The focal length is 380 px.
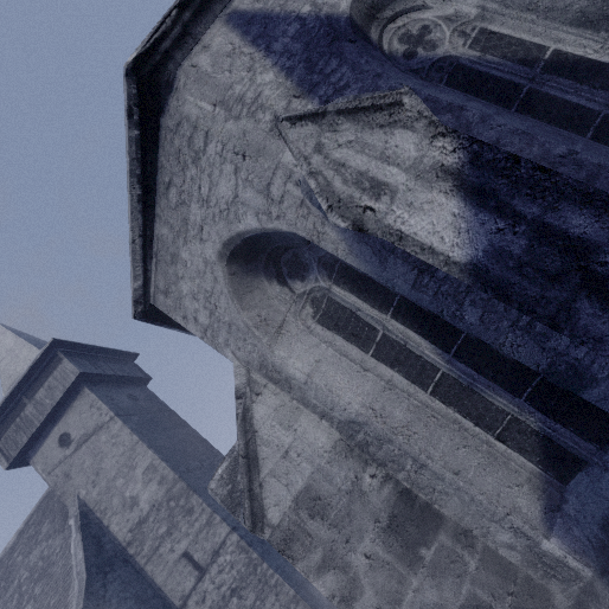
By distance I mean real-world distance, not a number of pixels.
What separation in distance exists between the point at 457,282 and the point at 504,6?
2.41m

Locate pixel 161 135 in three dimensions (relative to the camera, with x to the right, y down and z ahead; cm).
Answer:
(-138, -165, 372)

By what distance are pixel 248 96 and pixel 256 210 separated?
956 millimetres

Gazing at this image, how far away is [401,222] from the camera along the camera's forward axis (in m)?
1.57

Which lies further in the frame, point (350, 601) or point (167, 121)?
point (167, 121)

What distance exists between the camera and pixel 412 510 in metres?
3.48

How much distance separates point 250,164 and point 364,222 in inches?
75.9

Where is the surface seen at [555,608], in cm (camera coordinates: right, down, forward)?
(204, 246, 304)

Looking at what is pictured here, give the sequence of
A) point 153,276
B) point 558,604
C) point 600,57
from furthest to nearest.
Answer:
point 153,276 → point 558,604 → point 600,57

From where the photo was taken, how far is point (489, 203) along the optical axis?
1.39 meters

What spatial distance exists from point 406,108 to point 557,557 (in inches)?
138

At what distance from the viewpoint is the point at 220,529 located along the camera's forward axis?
11360 millimetres

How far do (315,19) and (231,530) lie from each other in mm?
12213

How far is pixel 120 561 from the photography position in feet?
37.8

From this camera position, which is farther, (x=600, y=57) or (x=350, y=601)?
(x=350, y=601)

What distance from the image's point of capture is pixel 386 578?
3.22 metres

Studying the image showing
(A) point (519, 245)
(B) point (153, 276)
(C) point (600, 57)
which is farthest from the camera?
(B) point (153, 276)

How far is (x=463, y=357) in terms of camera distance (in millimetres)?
3246

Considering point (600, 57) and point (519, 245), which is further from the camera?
point (600, 57)

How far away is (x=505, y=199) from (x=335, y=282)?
7.99ft

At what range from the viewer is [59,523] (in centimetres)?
1306

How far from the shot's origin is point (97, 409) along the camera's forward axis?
1337cm

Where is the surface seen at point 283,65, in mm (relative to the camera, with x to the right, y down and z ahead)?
(-170, -2044, 3181)
